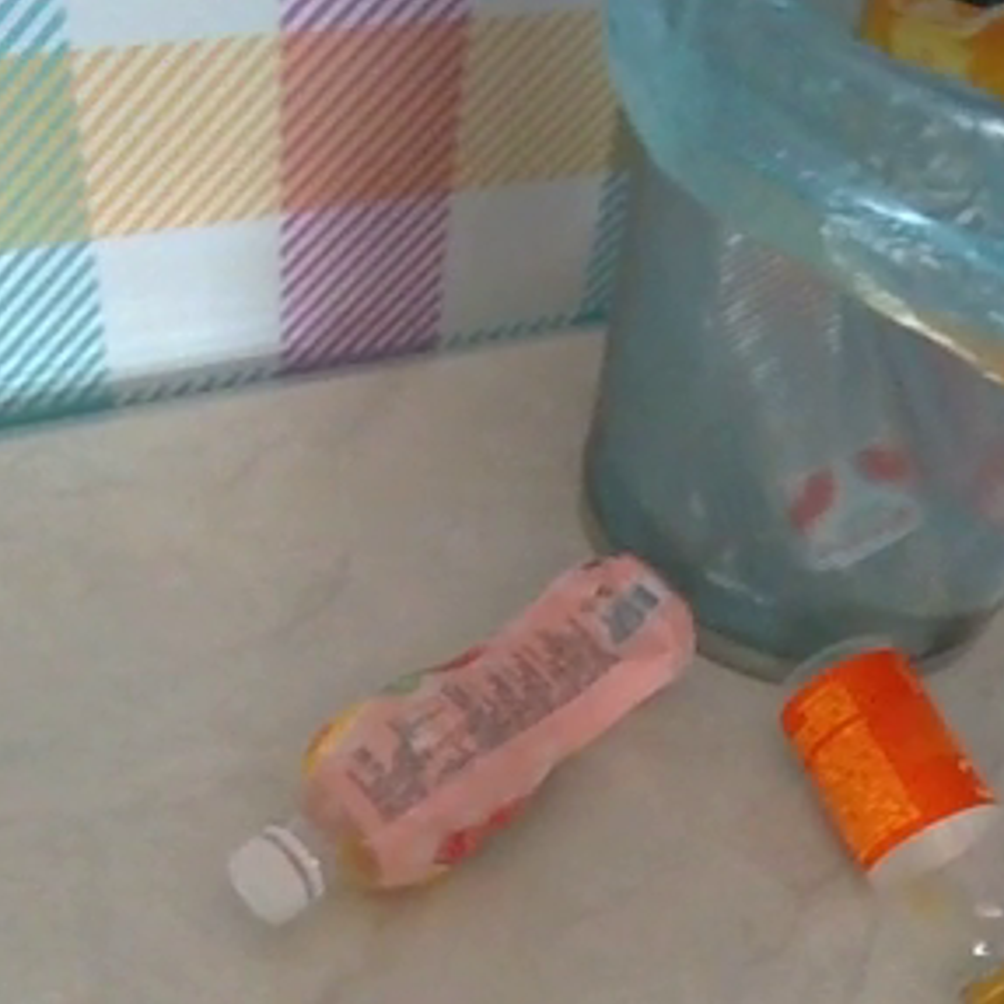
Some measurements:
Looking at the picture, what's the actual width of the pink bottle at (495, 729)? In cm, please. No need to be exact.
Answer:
It measures about 6 cm.
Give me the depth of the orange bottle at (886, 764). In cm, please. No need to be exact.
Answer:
Looks like 53 cm.
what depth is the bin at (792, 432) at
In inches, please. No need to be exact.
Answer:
About 20 in.
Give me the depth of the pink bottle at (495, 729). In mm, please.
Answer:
Somewhere near 499 mm.
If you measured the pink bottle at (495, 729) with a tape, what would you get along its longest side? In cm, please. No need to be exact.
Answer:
Around 21 cm long.
